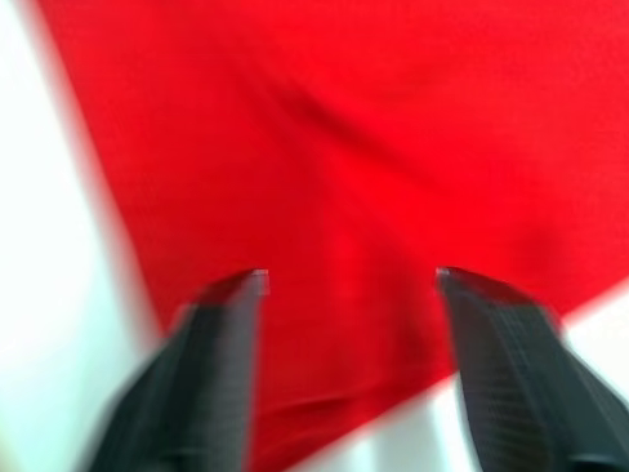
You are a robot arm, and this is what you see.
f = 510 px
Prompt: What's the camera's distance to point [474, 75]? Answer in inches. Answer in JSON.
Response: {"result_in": 6.3}

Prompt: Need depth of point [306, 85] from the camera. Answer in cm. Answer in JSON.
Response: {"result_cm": 16.3}

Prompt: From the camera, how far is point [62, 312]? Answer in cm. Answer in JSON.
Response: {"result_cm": 14.0}

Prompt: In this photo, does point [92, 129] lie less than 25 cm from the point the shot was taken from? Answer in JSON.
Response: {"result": true}

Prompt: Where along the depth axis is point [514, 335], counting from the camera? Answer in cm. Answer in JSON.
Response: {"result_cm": 6.8}

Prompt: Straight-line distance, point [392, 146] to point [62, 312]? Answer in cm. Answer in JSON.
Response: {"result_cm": 10.4}

